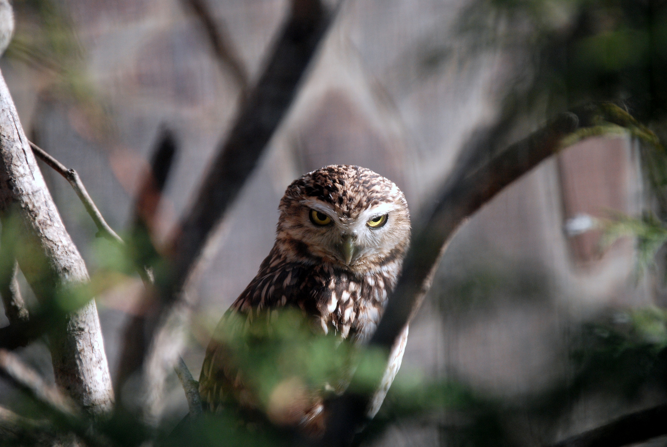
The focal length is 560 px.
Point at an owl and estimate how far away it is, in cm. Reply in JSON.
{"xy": [317, 287], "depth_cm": 37.0}
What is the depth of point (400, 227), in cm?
41.1
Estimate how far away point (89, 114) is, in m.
0.439
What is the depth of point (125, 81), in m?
0.487
